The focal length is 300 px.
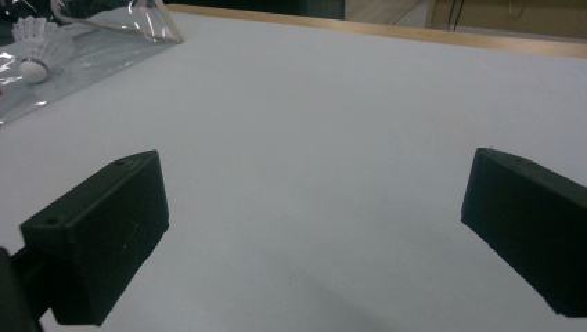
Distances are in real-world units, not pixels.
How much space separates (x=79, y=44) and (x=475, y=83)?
1.786 ft

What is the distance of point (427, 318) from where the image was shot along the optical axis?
13.7 cm

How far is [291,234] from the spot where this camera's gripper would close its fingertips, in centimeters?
7.5

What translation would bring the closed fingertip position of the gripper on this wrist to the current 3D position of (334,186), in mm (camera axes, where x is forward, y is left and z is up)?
(91, -19, -7)

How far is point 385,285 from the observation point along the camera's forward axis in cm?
15.0

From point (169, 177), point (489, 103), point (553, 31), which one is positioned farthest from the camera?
point (553, 31)

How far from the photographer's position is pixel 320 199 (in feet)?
0.641

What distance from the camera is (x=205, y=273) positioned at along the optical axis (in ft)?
0.543

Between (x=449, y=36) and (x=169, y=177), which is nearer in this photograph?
(x=169, y=177)

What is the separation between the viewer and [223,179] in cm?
21.9

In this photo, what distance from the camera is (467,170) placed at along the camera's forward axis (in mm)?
201

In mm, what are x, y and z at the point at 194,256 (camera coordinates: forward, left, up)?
(174, 57, -53)

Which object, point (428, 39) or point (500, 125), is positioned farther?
point (428, 39)

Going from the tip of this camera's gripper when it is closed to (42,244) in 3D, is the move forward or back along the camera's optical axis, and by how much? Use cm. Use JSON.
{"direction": "back", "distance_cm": 5.9}

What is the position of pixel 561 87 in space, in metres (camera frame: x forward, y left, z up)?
(0.258, -0.232, 0.067)

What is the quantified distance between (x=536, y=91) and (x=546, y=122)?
4.6cm

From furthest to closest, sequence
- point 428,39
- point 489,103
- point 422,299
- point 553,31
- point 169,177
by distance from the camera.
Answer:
point 553,31
point 428,39
point 489,103
point 169,177
point 422,299

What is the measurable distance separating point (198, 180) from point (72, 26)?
469 millimetres

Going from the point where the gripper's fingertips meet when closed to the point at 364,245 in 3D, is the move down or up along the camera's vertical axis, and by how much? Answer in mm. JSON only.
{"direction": "down", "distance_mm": 38}

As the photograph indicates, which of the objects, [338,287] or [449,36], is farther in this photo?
[449,36]

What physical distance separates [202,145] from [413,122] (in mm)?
175

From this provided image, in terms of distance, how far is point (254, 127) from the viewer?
262mm

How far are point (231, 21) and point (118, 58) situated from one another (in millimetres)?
183

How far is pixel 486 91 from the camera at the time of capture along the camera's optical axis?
267 millimetres

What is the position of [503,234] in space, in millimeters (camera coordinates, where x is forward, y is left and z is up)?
(79, -56, -18)

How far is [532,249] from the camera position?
0.072 meters

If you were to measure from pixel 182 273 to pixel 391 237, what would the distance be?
11.9cm
